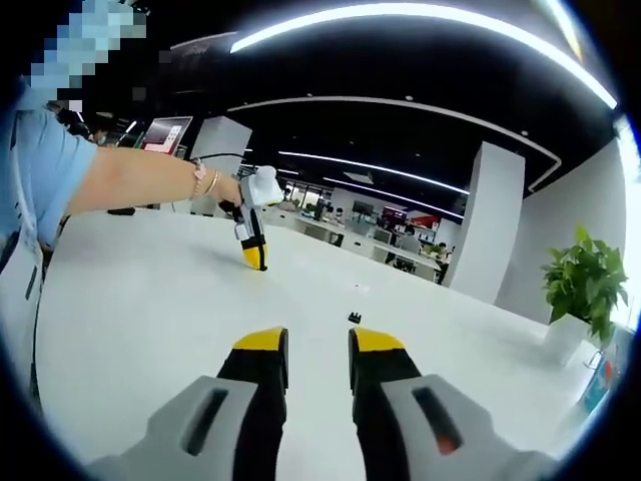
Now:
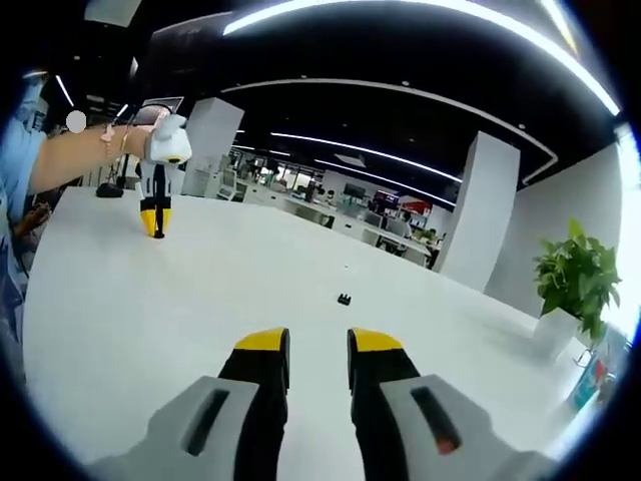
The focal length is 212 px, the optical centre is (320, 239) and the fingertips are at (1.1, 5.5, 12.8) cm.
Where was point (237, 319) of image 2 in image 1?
[243, 328]
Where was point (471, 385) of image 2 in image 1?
[478, 394]
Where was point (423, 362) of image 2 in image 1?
[427, 367]
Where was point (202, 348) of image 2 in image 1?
[209, 358]
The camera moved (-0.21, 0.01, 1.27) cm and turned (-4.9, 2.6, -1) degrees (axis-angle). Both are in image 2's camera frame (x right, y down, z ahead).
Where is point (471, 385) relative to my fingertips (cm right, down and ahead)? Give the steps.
In image 1: (478, 394)
Lens distortion: too large to triangulate
Depth by eye ≈ 16.9 cm
Right of the camera ≈ 19.5 cm
Down from the camera ≈ 18.9 cm
Offset = (right, down, depth) − fingertips = (19.5, 18.9, 16.9) − (1.1, 5.5, 12.8) = (18.4, 13.4, 4.1) cm
Between the fingers? no
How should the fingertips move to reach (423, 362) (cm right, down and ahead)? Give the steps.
In image 1: (427, 367)
Lens distortion: too large to triangulate
Depth by eye ≈ 21.4 cm
Right of the camera ≈ 13.2 cm
Down from the camera ≈ 15.8 cm
Offset = (right, down, depth) − fingertips = (13.2, 15.8, 21.4) − (1.1, 5.5, 12.8) = (12.1, 10.3, 8.6) cm
Between the fingers? no
